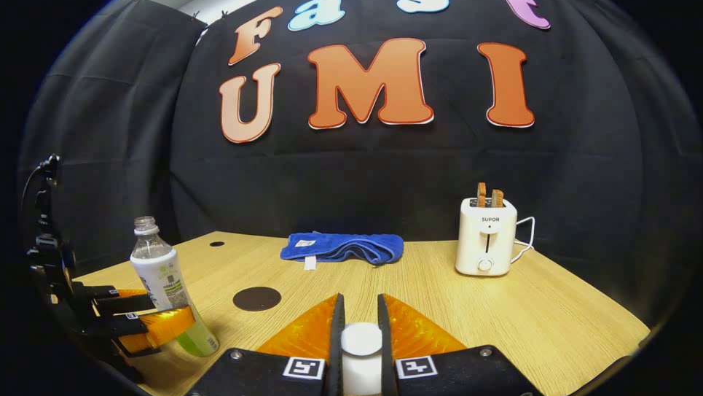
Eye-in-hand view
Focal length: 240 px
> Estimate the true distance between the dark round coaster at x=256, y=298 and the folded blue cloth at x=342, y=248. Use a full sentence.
The dark round coaster at x=256, y=298 and the folded blue cloth at x=342, y=248 sit about 28.5 centimetres from each other.
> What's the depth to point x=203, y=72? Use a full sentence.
From the look of it, point x=203, y=72 is 80.8 centimetres from the camera.
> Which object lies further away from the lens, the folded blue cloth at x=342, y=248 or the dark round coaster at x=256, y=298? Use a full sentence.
Out of the folded blue cloth at x=342, y=248 and the dark round coaster at x=256, y=298, the one further from the camera is the folded blue cloth.
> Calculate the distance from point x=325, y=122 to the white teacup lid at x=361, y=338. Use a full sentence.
The white teacup lid at x=361, y=338 lies at a distance from point x=325, y=122 of about 68.6 centimetres.
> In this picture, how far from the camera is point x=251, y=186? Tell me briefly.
Point x=251, y=186 sits 80.5 centimetres from the camera.
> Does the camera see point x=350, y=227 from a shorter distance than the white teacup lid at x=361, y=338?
no
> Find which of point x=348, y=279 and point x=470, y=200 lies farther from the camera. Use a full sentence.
Looking at point x=348, y=279 and point x=470, y=200, the one further back is point x=470, y=200.
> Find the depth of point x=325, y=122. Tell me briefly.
The camera's distance to point x=325, y=122 comes out to 68.6 centimetres.
